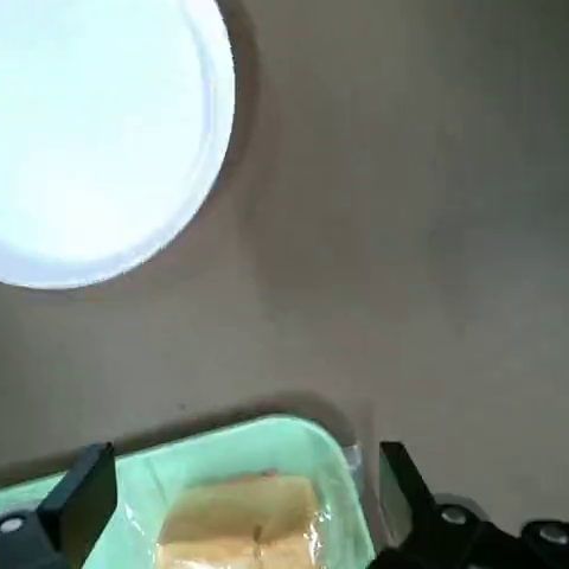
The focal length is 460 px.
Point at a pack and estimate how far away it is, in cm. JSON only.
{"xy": [240, 520], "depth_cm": 21.8}
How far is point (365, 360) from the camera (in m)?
0.237
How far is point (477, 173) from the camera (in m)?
0.226
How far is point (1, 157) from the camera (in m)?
0.229
